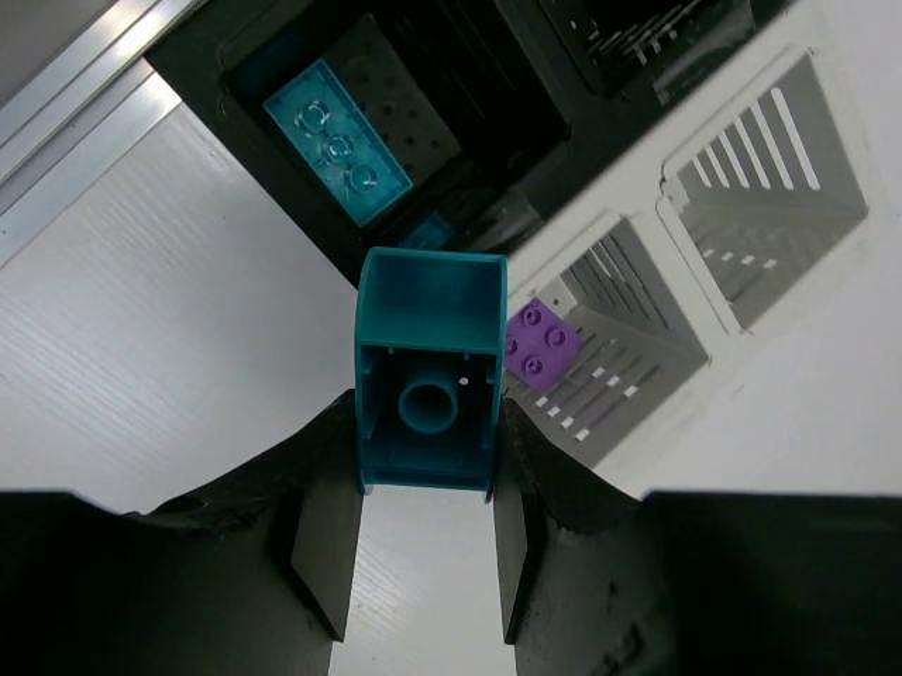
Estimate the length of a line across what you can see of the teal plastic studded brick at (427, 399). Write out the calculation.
True size: about 5.9 cm
Opposite edges: (425, 487), (432, 252)
Size in the image = sqrt((432 - 425)^2 + (487 - 252)^2) = 235 px
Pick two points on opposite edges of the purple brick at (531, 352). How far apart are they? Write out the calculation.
True size: about 3.1 cm
Opposite edges: (515, 373), (559, 318)
Size in the image = sqrt((559 - 515)^2 + (373 - 318)^2) = 70 px
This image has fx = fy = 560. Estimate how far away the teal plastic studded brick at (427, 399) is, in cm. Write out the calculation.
Depth = focal length * true size / size in the image = 560 * 5.9 / 235 = 14.1 cm
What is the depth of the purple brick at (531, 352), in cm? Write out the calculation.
Depth = focal length * true size / size in the image = 560 * 3.1 / 70 = 24.8 cm
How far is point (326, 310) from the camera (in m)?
0.298
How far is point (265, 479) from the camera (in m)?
0.085
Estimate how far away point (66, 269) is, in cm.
25.7
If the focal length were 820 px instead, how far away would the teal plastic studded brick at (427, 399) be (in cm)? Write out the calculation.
Depth = focal length * true size / size in the image = 820 * 5.9 / 235 = 20.6 cm
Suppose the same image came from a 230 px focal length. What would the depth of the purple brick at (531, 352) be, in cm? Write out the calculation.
Depth = focal length * true size / size in the image = 230 * 3.1 / 70 = 10.2 cm
